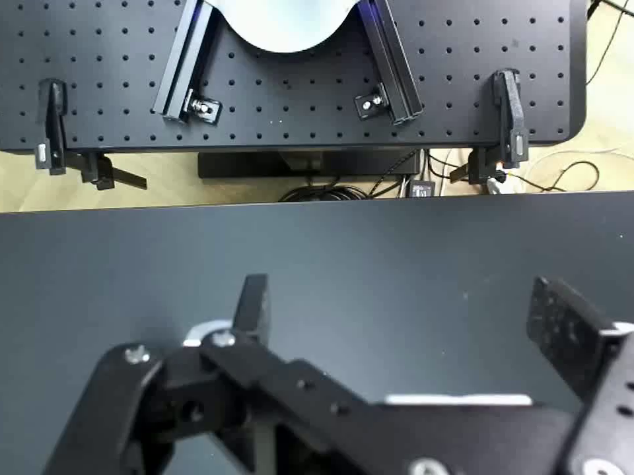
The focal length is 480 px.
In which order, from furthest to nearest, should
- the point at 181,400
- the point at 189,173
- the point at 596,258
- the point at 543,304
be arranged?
the point at 189,173 > the point at 596,258 > the point at 543,304 > the point at 181,400

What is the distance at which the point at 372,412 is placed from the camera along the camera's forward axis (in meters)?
0.09

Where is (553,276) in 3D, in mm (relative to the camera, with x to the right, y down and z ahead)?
(283, 46, 583)

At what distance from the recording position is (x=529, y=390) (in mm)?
585

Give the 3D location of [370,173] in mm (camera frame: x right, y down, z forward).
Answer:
(144, -172, 1311)

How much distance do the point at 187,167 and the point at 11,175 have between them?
1.949ft

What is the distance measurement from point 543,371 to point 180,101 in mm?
540

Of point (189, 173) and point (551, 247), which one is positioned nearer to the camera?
point (551, 247)

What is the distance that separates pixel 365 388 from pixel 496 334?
17.1 cm

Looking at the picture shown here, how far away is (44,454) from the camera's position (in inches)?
23.80

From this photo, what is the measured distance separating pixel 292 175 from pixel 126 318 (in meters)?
0.84

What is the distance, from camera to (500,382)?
0.59 metres

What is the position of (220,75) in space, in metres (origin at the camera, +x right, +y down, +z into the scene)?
(-0.117, -0.197, 0.587)

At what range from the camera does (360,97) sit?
1.909 ft

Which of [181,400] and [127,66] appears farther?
[127,66]

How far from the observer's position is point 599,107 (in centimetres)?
135.3

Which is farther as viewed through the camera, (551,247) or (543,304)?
(551,247)

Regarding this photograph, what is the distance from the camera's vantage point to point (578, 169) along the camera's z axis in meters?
1.35

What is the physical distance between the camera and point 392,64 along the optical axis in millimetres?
571

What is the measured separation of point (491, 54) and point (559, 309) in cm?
51.7

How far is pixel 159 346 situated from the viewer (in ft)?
1.96

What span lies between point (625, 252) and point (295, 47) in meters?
0.46

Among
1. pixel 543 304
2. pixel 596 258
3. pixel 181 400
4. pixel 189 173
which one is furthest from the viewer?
pixel 189 173
